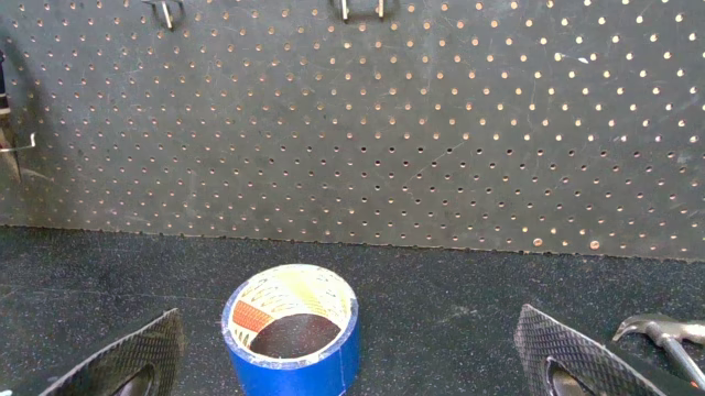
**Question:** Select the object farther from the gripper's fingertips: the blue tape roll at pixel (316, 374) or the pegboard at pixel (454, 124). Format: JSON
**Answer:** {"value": "pegboard"}

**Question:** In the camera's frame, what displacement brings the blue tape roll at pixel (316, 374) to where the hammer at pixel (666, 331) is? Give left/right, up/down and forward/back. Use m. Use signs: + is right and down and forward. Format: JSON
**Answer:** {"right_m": 0.245, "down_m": -0.009, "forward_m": 0.043}

